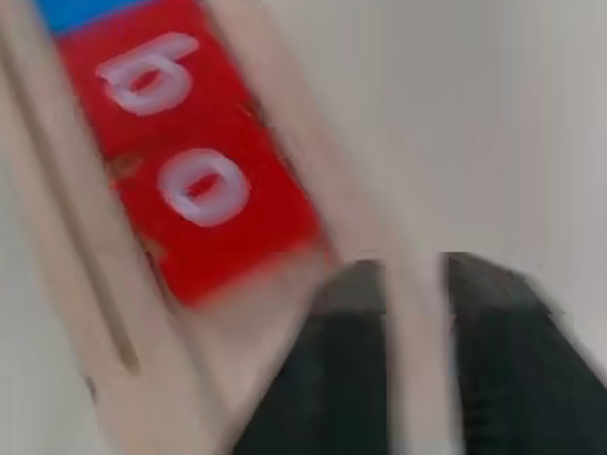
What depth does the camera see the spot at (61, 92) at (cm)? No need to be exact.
16
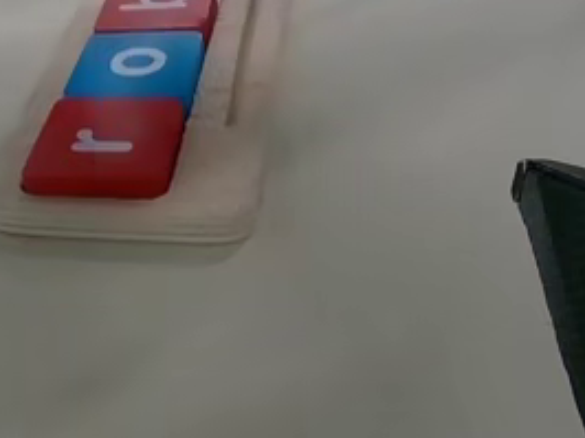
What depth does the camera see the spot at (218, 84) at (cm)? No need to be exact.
23
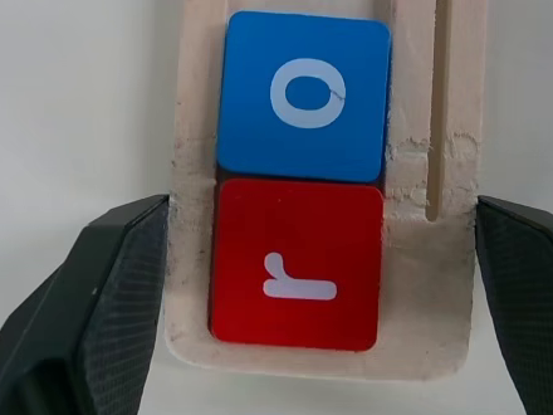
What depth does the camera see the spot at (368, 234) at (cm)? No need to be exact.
9
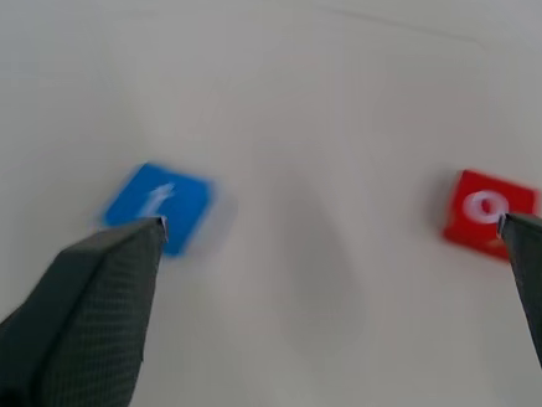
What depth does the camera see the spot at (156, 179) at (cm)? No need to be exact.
20
